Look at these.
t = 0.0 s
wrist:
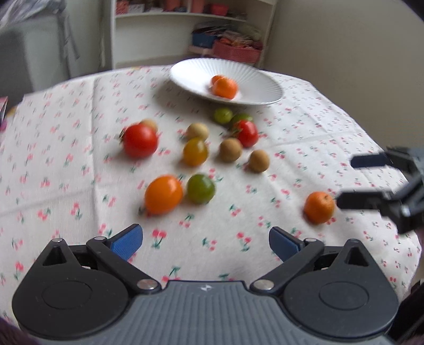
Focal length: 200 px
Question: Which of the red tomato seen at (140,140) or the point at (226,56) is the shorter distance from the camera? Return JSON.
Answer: {"value": "red tomato seen at (140,140)"}

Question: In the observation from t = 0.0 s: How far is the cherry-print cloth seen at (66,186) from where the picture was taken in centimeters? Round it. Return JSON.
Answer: {"value_cm": 18}

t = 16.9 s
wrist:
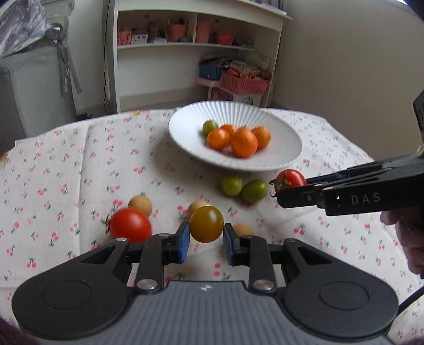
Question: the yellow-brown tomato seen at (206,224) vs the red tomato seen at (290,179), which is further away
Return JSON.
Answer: {"value": "red tomato"}

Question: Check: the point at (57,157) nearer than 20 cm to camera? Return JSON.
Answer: {"value": false}

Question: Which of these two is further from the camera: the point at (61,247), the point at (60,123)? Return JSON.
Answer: {"value": "point at (60,123)"}

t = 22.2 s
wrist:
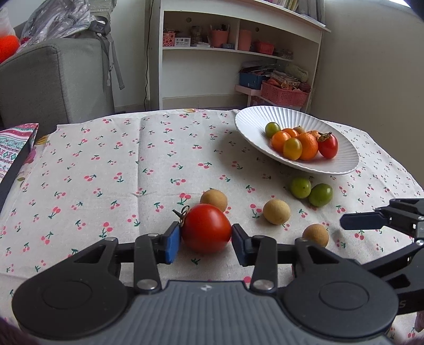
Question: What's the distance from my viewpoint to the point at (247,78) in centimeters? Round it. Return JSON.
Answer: {"value_cm": 121}

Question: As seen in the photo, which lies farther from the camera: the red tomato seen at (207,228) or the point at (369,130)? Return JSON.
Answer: {"value": "point at (369,130)"}

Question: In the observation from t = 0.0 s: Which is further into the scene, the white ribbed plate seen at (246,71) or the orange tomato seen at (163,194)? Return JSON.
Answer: {"value": "white ribbed plate"}

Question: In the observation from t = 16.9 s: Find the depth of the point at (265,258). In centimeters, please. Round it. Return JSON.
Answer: {"value_cm": 8}

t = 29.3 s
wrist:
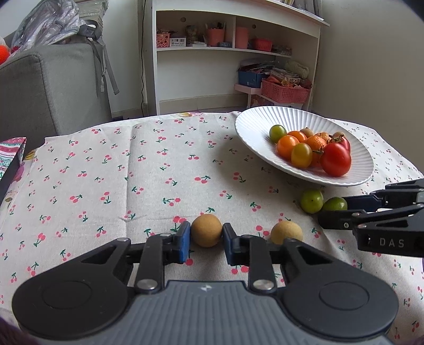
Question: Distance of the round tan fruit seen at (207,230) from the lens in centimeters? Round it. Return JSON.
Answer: {"value_cm": 14}

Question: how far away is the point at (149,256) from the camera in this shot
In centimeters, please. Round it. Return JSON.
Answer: {"value_cm": 8}

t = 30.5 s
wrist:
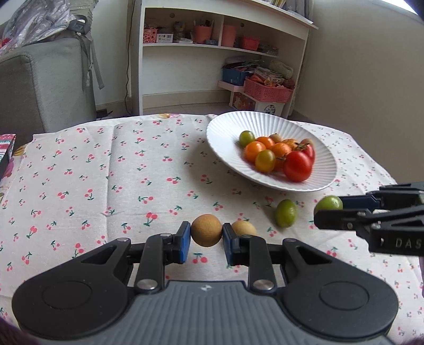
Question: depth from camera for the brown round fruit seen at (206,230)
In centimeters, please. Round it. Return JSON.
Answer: {"value_cm": 14}

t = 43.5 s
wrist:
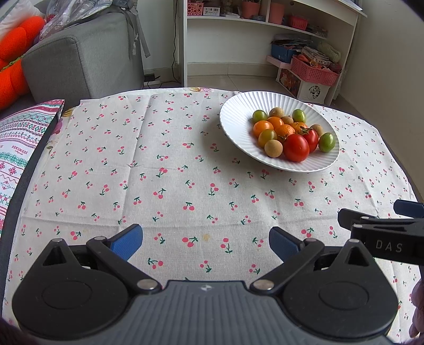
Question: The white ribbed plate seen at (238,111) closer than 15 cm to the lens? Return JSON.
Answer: {"value": false}

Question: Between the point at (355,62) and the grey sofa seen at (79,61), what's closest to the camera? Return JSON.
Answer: {"value": "grey sofa seen at (79,61)"}

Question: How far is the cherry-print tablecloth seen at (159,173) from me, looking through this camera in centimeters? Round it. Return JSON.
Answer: {"value_cm": 27}

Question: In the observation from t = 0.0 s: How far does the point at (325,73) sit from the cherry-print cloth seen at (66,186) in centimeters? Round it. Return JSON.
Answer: {"value_cm": 130}

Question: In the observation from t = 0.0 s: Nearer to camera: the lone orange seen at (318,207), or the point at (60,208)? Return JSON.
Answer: {"value": "point at (60,208)"}

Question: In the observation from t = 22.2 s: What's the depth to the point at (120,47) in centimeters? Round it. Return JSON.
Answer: {"value_cm": 85}

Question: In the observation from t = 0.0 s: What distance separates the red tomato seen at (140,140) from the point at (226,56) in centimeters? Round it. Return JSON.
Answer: {"value_cm": 116}

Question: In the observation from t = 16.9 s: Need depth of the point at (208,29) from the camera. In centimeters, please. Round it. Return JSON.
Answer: {"value_cm": 95}

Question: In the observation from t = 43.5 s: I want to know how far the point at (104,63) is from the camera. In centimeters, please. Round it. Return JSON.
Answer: {"value_cm": 43}

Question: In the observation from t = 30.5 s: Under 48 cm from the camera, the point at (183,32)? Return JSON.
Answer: {"value": false}

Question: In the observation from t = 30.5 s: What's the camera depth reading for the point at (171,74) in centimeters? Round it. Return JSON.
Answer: {"value_cm": 114}

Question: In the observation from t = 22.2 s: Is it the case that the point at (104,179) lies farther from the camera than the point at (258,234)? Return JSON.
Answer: {"value": true}

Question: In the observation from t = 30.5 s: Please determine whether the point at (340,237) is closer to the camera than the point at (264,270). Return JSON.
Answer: {"value": false}

